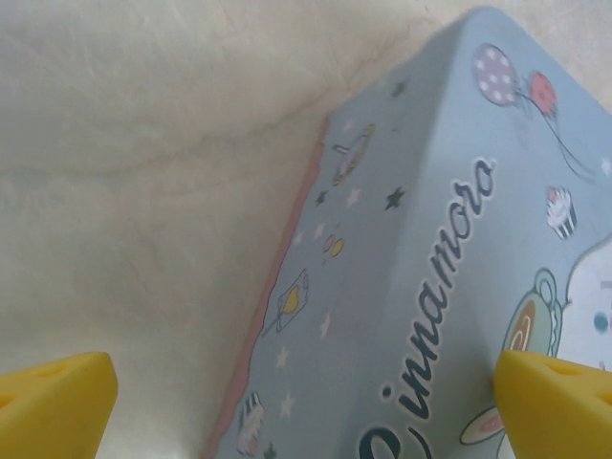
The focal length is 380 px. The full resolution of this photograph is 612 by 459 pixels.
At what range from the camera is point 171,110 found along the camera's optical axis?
136 mm

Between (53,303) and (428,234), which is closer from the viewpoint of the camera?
(428,234)

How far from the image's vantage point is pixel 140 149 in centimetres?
13.1

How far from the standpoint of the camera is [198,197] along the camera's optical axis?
0.14 metres

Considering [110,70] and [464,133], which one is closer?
[464,133]

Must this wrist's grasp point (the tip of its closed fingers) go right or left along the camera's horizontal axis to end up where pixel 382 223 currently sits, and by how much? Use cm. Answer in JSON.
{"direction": "right", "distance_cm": 1.9}

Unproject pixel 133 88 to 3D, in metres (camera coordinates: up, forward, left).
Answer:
(0.050, 0.131, 0.059)

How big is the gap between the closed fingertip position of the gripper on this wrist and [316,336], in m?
0.01

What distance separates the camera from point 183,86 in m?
0.14

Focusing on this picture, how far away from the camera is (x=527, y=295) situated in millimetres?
99

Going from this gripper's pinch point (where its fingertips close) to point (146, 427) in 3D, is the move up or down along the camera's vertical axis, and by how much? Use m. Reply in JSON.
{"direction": "down", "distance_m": 0.032}

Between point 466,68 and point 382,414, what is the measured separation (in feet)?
0.28

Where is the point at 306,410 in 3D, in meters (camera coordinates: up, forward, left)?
(-0.042, 0.087, -0.001)

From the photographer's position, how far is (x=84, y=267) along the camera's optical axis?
0.399 feet

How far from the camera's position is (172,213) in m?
0.13

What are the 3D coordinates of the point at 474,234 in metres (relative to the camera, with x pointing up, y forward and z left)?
(-0.001, 0.091, -0.042)

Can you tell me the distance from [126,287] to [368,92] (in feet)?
0.35

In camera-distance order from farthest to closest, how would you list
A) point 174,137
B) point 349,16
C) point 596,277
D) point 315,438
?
point 349,16 → point 174,137 → point 596,277 → point 315,438

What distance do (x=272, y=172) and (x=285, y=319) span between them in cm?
6.1

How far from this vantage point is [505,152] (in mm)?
98

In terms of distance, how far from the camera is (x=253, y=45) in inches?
5.93

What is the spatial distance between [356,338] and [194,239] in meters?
0.08

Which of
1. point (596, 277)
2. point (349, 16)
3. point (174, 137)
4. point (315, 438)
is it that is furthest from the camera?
point (349, 16)

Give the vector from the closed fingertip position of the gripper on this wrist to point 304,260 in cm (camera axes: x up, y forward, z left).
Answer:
(2.5, 3.1, -0.1)

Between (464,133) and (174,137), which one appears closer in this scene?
(464,133)

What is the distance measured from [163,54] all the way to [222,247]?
0.241 feet

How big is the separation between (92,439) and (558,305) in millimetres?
125
